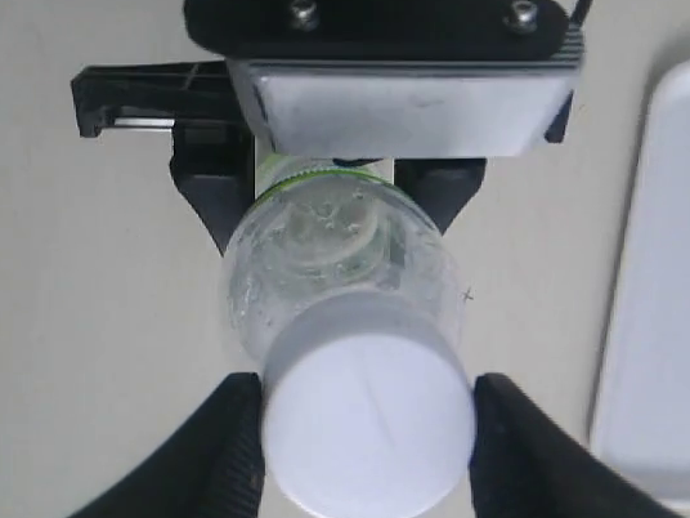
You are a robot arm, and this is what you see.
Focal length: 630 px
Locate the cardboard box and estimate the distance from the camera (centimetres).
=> I don't see a cardboard box.
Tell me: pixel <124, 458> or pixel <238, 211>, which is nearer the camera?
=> Pixel <238, 211> is the nearer one.
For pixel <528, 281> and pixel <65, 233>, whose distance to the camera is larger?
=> The more distant is pixel <528, 281>.
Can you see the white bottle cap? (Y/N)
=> Y.
